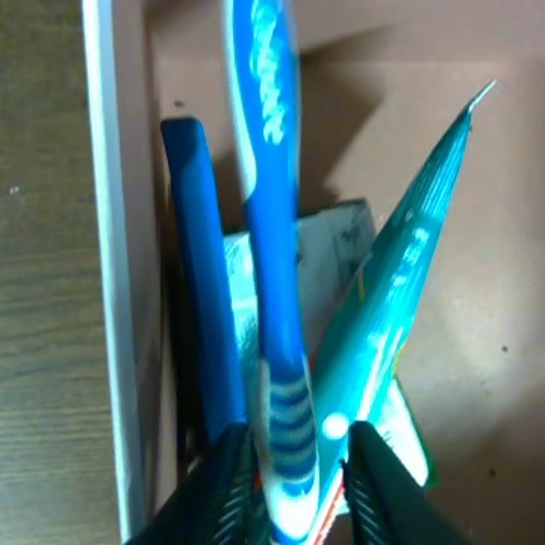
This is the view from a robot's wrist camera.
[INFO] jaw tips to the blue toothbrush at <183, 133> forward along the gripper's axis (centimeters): 5.4
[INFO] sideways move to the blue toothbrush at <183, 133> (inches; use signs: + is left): +1.1
